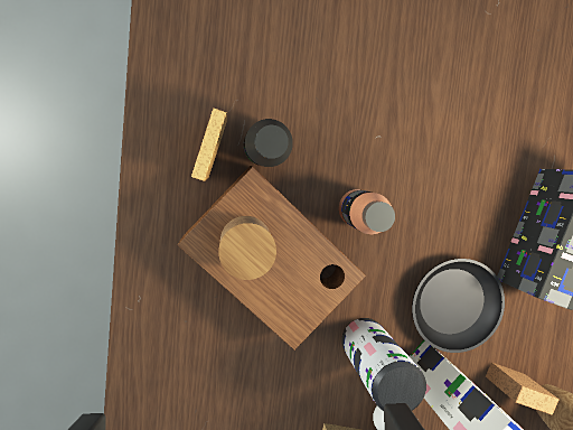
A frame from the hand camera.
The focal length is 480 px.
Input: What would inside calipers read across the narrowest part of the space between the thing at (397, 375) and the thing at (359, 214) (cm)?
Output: 11.0 centimeters
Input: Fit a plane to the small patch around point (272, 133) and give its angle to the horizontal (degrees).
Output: 0 deg
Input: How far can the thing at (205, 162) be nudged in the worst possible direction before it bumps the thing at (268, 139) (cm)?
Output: 2.4 centimeters
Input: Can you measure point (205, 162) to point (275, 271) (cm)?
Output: 13.2 centimeters
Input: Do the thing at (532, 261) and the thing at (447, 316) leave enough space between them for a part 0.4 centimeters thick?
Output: Yes
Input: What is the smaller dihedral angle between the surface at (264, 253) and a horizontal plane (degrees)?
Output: 0 deg
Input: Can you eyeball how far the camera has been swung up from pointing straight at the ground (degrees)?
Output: 9 deg
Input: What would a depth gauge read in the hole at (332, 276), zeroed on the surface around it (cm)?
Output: 4.7 centimeters
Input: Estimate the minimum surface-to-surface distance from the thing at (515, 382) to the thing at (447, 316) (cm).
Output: 4.3 centimeters
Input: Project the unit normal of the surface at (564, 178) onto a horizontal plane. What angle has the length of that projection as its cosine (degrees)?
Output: 0 deg
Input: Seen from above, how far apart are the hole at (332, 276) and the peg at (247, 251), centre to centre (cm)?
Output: 9.8 centimeters
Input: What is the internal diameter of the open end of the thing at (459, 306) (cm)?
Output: 10.7 centimeters
